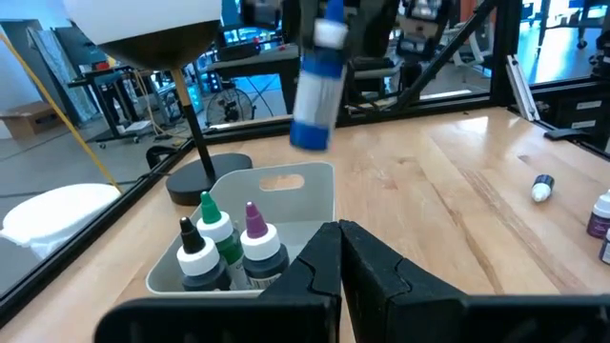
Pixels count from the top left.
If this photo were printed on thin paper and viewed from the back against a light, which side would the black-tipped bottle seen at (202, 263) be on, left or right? right
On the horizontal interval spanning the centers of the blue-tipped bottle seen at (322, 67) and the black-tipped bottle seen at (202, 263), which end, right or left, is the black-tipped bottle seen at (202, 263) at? left
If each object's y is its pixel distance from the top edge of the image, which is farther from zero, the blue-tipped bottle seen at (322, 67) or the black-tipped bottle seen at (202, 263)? the black-tipped bottle
